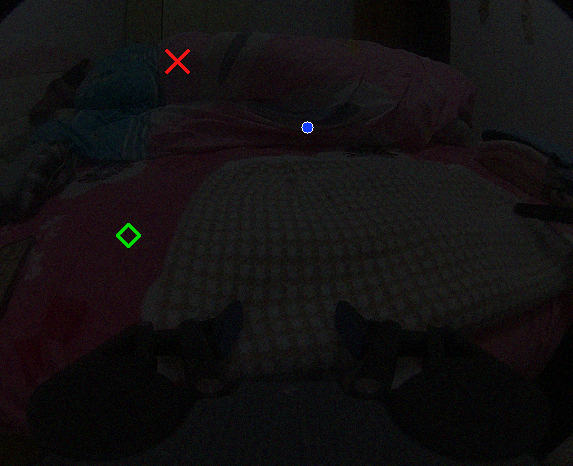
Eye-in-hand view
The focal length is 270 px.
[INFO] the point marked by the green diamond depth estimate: 25.4 cm
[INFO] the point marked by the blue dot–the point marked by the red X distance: 39.5 cm
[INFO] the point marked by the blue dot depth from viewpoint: 53.7 cm
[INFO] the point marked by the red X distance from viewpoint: 52.8 cm
